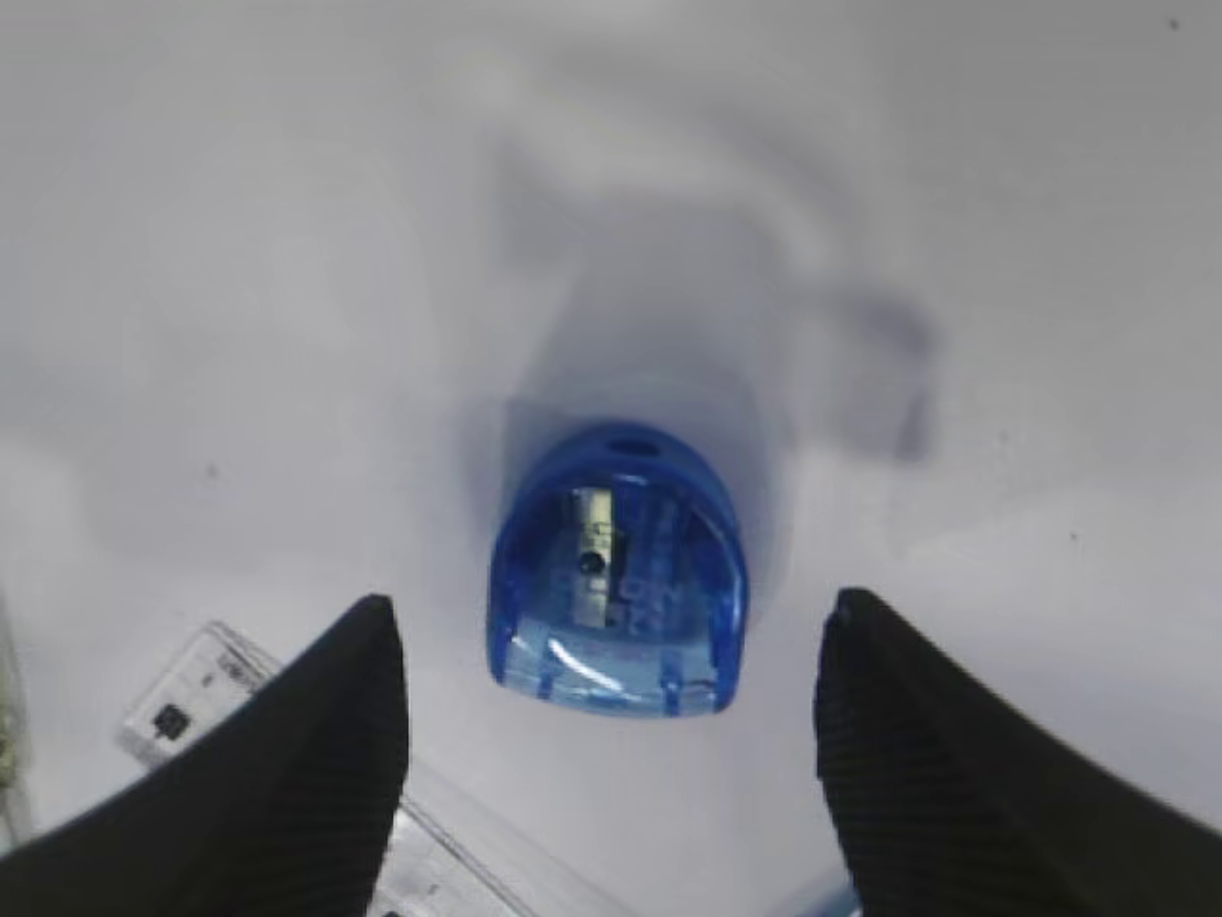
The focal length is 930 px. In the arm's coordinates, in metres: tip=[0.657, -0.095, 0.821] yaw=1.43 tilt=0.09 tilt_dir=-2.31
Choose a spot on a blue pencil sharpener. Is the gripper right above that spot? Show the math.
Blue pencil sharpener: at (617, 574)
Where the gripper would land: (609, 579)
Gap right in the picture ≈ 0.001 m
Gap up in the picture ≈ 0.001 m
Picture right, in the arm's axes = (cos(yaw), sin(yaw)) = (cos(1.43), sin(1.43)) = (0.140, 0.990)
Picture up, in the arm's axes = (-sin(yaw), cos(yaw)) = (-0.990, 0.140)
Move = gap right × picture right + gap up × picture up = 0.001 × (0.140, 0.990) + 0.001 × (-0.990, 0.140) = (-0.001, 0.001) m
Target = tip + move = (0.657, -0.095) + (-0.001, 0.001) = (0.656, -0.094) m
Distance to move = √((-0.001)² + 0.001²) = 0.001 m
Lined up (within 0.02 m)? 0.001 < 0.02, so yes
